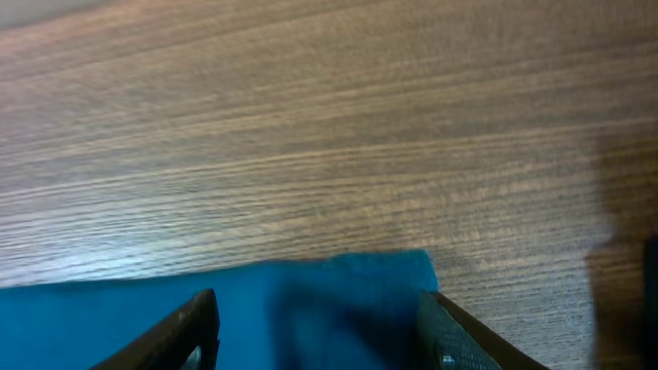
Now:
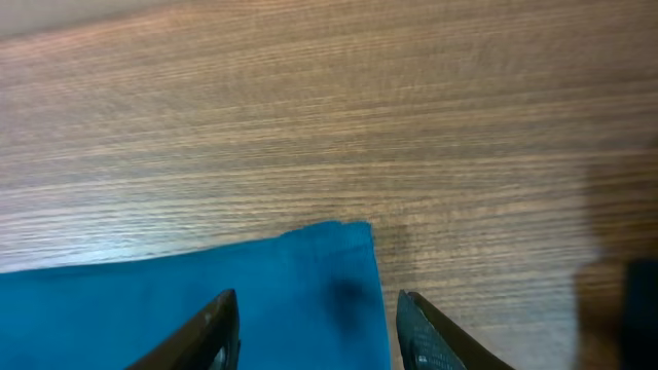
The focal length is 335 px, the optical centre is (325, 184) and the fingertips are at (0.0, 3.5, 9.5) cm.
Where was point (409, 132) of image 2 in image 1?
[401, 111]
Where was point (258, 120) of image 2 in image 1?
[238, 108]
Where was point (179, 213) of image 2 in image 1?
[158, 211]
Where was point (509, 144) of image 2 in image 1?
[510, 118]
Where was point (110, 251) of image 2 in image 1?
[87, 255]
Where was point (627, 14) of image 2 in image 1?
out of view
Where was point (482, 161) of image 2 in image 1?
[481, 138]
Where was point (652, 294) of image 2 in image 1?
out of view
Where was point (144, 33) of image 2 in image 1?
[115, 23]
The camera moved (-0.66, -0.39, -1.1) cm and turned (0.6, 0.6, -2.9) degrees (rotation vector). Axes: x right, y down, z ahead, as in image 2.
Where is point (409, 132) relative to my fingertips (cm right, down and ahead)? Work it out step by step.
Match in image 1: (401, 111)
Lens distortion: small
Corrected for the turn = (401, 111) rotated by (-0.6, -0.6, 2.9) degrees = (401, 119)
Parallax in y = 119 − 132 = -13 px
Pixels from centre = 119 − 184 = -65 px
Depth = (focal length × move down − pixels from centre × move ahead) ÷ parallax = (335 × (-0.39) − (-65) × (-1.1)) ÷ (-13) = (-130.65 − 71.5) ÷ (-13) = -202.15 ÷ (-13) = 15.6 cm
Right of the camera = (x − centre x) × depth ÷ focal length = (409 − 325) × 15.6 ÷ 335 = 3.9 cm
Down from the camera = (y − centre y) × depth ÷ focal length = (132 − 184) × 15.6 ÷ 335 = -2.4 cm
Offset = (right, down, depth) − fingertips = (3.9, -2.4, 15.6) − (0.0, 3.5, 9.5) = (3.9, -5.9, 6.1) cm
Would the fingertips close on that exact spot? no
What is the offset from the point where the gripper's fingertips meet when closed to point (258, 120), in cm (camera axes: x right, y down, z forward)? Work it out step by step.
Match in image 1: (238, 108)
Lens distortion: small
Corrected for the turn = (238, 108) rotated by (-0.6, -0.6, 2.9) degrees = (238, 107)
Parallax in x = 238 − 258 = -20 px
Pixels from centre = 238 − 325 = -87 px
Depth = (focal length × move right − pixels from centre × move ahead) ÷ parallax = (335 × (-0.66) − (-87) × (-1.1)) ÷ (-20) = (-221.1 − 95.7) ÷ (-20) = -316.8 ÷ (-20) = 15.8 cm
Right of the camera = (x − centre x) × depth ÷ focal length = (258 − 325) × 15.8 ÷ 335 = -3.2 cm
Down from the camera = (y − centre y) × depth ÷ focal length = (120 − 184) × 15.8 ÷ 335 = -3.0 cm
Offset = (right, down, depth) − fingertips = (-3.2, -3.0, 15.8) − (0.0, 3.5, 9.5) = (-3.2, -6.5, 6.3) cm
Would the fingertips close on that exact spot? no
